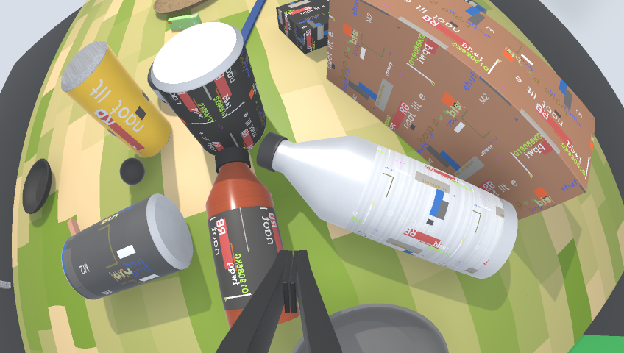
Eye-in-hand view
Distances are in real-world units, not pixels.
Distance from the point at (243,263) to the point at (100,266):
0.123 m
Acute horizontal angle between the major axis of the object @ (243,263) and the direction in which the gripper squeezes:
75 degrees
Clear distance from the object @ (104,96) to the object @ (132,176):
0.006 m
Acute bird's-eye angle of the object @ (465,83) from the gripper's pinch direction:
46 degrees
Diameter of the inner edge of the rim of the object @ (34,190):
0.078 m
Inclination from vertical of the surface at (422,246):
27 degrees
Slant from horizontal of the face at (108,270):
37 degrees
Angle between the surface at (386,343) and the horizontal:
0 degrees
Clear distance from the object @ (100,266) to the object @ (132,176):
0.040 m
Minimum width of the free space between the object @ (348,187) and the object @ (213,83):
0.023 m
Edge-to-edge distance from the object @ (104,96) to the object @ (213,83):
0.036 m
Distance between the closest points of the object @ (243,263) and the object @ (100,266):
0.026 m
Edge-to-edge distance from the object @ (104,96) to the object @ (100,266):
0.066 m
